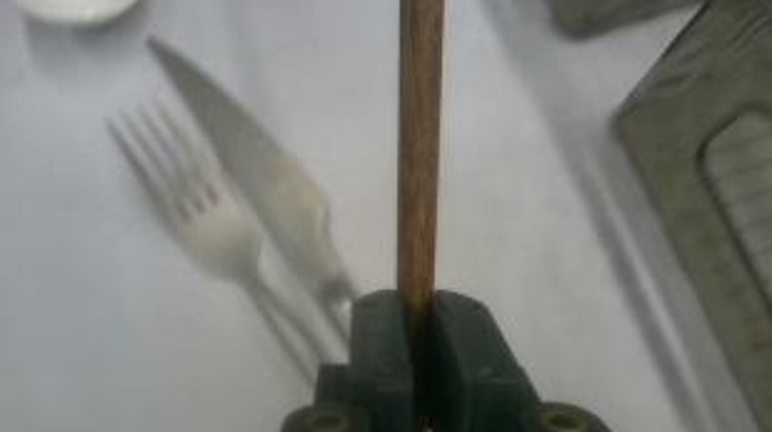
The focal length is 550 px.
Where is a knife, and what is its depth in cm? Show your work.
Position in the image: (263, 173)
Endpoints: (243, 191), (294, 159)
Size in pixels = √((294 − 243)² + (191 − 159)²) = 60 px
Physical size ≈ 2.2 cm
Distance = focal length × physical size / size in pixels = 550 × 2.2 / 60 = 20.2 cm
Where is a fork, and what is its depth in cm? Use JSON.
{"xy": [201, 228], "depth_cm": 18.9}
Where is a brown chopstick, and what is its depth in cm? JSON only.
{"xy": [418, 148], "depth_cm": 8.4}
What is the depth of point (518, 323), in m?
0.188
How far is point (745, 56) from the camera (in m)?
0.140
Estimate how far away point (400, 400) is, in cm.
7.1
